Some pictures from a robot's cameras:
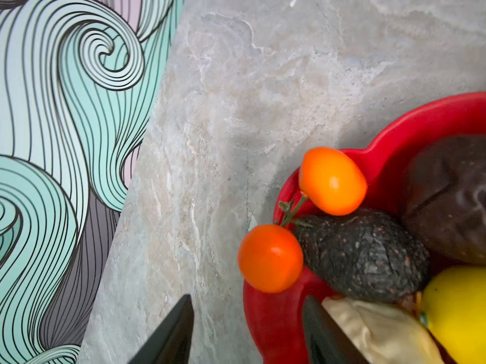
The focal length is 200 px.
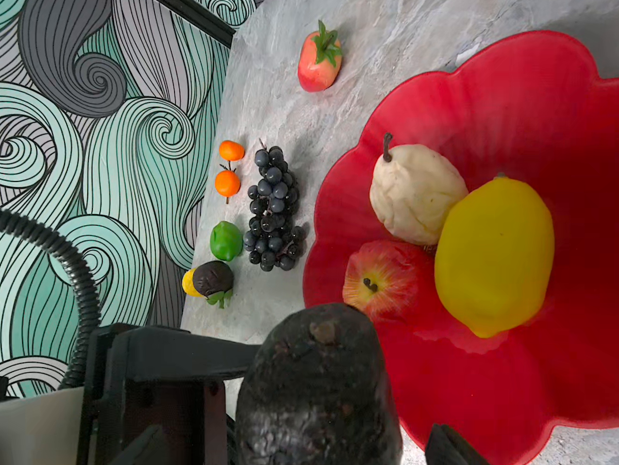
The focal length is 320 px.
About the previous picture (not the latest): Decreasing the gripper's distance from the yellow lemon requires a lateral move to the right.
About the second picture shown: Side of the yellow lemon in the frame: right.
